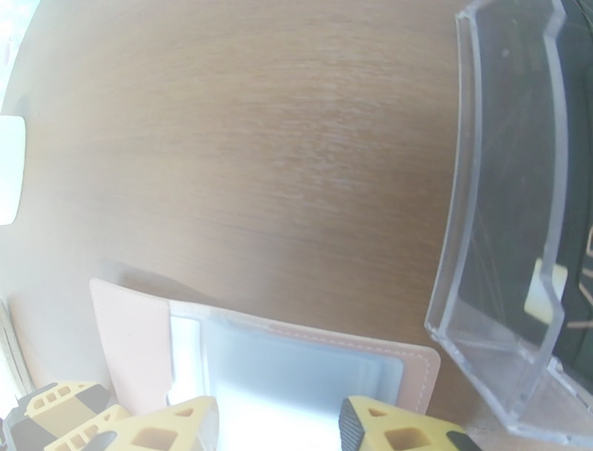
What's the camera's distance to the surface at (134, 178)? About 5.0 inches.
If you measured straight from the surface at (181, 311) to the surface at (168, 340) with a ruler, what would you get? The distance is about 0.6 inches.
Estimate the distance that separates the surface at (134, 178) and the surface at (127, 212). Around 0.6 inches, point to point.
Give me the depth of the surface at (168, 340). About 4.7 inches from the camera.
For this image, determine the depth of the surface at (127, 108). 4.9 inches or so.
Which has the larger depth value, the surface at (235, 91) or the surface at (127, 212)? That's the surface at (127, 212).
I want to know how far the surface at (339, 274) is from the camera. Looks like 3.8 inches.
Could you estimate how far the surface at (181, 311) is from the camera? Around 4.6 inches.
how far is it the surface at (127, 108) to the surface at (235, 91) Best guess: 2.6 inches.
